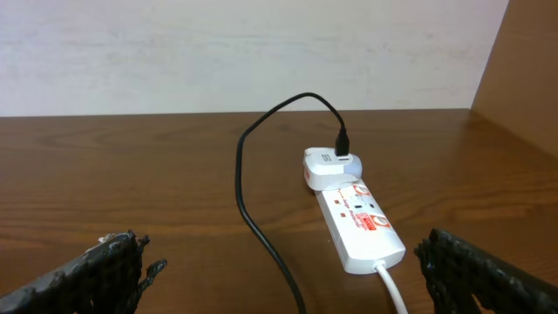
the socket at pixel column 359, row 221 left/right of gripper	Right
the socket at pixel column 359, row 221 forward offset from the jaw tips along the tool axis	7 in
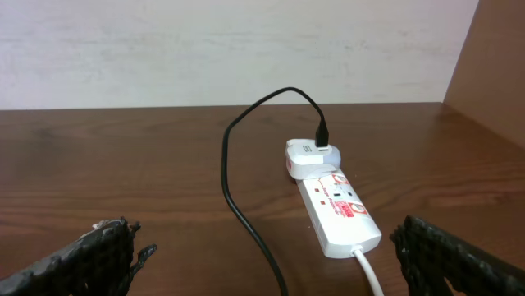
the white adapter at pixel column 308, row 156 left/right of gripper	Right
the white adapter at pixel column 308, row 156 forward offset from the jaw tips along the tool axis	9 in
